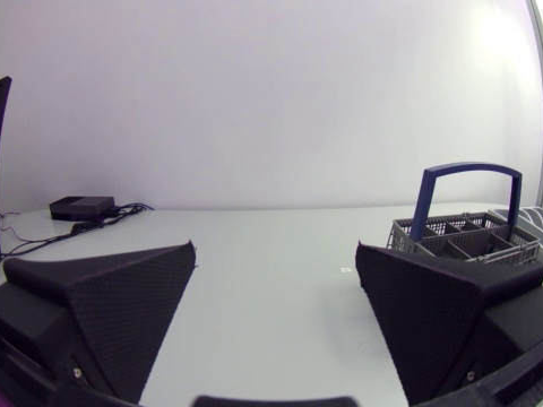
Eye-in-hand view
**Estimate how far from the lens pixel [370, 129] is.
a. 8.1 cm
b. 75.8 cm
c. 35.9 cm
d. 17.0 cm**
b

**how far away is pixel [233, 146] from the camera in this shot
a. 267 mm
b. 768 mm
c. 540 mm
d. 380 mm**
b

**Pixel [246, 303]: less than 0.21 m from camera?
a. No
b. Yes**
a

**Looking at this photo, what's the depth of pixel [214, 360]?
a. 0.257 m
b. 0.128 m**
a

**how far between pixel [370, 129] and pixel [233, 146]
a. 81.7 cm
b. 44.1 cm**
b

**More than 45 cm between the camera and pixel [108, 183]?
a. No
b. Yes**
b

